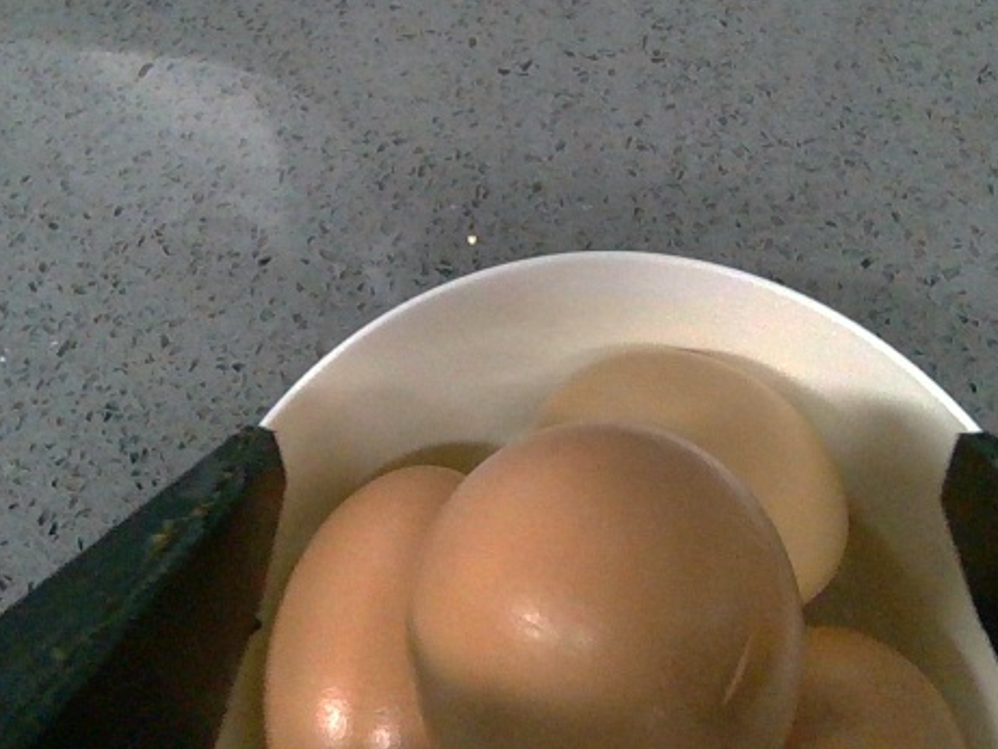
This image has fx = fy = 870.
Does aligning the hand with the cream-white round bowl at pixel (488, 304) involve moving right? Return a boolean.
false
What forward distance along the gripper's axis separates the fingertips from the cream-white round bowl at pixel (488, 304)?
approx. 4.1 cm
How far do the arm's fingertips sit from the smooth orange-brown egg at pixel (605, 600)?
approx. 2.5 cm
